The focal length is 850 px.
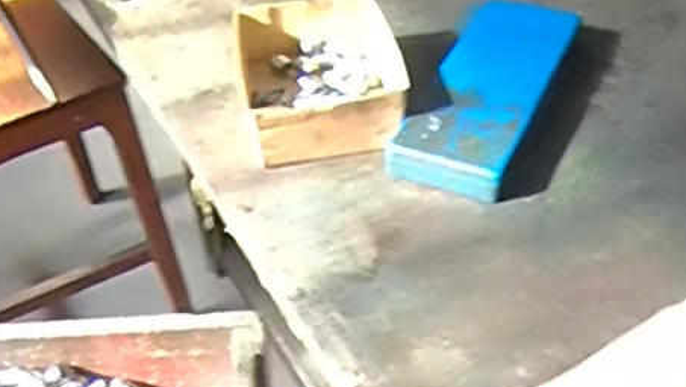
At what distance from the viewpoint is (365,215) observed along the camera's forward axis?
613 mm

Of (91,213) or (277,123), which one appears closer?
(277,123)

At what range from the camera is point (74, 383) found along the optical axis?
2.095ft

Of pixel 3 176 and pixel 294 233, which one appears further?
pixel 3 176

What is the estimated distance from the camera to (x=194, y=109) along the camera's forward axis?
0.72 meters

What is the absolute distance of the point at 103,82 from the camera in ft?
3.50

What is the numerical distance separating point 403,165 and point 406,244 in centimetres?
6.7

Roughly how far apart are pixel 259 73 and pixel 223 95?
43mm

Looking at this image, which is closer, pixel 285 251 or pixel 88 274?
pixel 285 251

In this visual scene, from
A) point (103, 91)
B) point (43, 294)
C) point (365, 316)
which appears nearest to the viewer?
point (365, 316)

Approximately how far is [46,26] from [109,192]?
24.54 inches

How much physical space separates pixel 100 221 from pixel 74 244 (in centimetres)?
6.7

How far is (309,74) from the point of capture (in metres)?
0.74

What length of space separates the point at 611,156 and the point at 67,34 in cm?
69.7

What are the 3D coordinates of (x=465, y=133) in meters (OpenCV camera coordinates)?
(0.092, -0.045, 0.634)

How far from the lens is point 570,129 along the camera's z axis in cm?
68.2

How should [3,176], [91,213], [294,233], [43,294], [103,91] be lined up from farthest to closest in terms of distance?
[91,213] > [3,176] > [43,294] > [103,91] > [294,233]

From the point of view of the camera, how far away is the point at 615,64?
75.3cm

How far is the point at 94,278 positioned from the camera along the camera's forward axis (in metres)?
1.18

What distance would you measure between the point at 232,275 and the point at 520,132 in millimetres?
834

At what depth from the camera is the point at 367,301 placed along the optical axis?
1.819 feet

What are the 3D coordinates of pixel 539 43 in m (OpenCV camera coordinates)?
(0.168, -0.129, 0.722)

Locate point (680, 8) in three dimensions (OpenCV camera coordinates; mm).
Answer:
(323, -178, 810)
